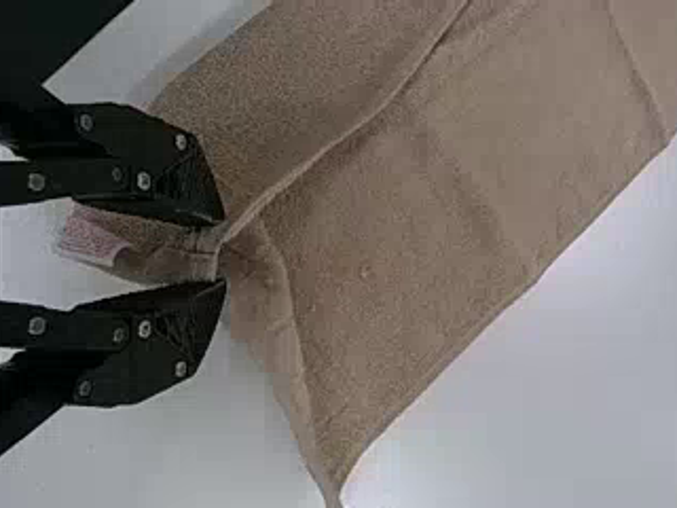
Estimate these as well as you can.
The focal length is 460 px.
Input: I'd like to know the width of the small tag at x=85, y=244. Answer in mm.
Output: ~17 millimeters
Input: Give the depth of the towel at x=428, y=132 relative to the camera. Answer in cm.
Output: ~30 centimeters
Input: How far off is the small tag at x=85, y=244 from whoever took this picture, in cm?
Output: ~21 centimeters
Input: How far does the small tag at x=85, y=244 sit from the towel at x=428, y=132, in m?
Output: ~0.20 meters
